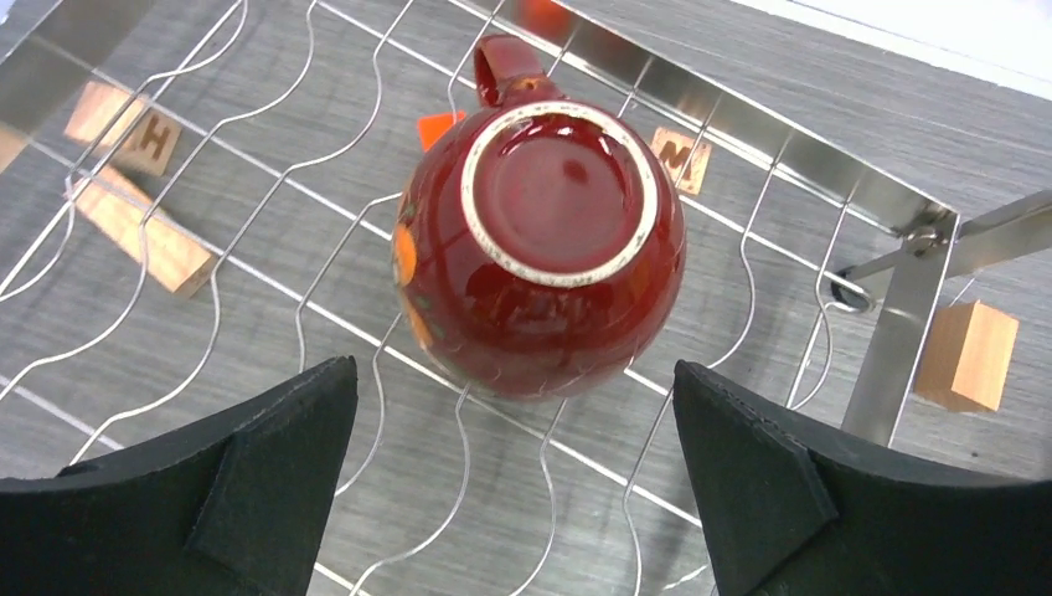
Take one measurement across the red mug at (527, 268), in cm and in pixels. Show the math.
Real size ≈ 9.4 cm
Edges: (470, 383), (607, 111)
Size in pixels = √((607 - 470)² + (383 - 111)²) = 305 px
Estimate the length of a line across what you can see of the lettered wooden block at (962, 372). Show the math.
Real size ≈ 5.5 cm
Edges: (952, 410), (981, 304)
Size in pixels = √((981 - 952)² + (410 - 304)²) = 110 px
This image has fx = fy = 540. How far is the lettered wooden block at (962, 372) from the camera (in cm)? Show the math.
Distance from the camera = focal length × real size / size in pixels = 540 × 5.5 / 110 = 27.0 cm
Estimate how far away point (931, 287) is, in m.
0.217
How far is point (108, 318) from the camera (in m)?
0.258
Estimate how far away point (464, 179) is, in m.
0.150
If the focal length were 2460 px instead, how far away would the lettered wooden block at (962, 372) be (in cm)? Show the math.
Distance from the camera = focal length × real size / size in pixels = 2460 × 5.5 / 110 = 123.0 cm
